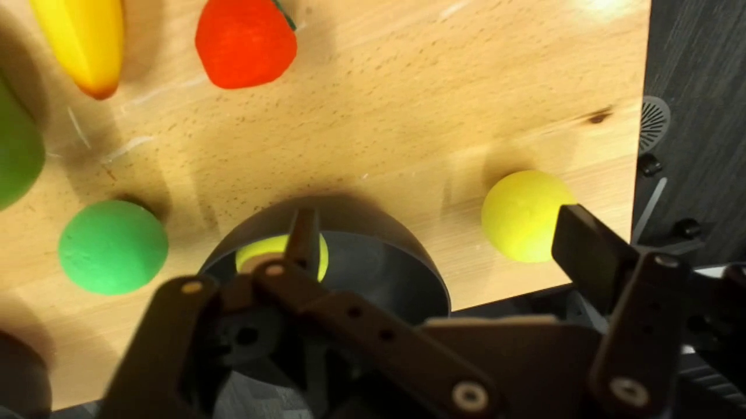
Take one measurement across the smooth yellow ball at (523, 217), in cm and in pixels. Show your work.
Physical size ≈ 6.1 cm
Edge pixels: (505, 257), (544, 172)
Size in the image = √((544 - 505)² + (257 - 172)²) = 94 px
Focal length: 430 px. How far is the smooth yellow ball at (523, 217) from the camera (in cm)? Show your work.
Distance = focal length × physical size / size in the image = 430 × 6.1 / 94 = 27.9 cm
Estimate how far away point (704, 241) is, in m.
1.357
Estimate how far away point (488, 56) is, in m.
0.243
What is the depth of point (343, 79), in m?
0.249
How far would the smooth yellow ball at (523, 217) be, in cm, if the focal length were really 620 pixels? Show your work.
Distance = focal length × physical size / size in the image = 620 × 6.1 / 94 = 40.2 cm
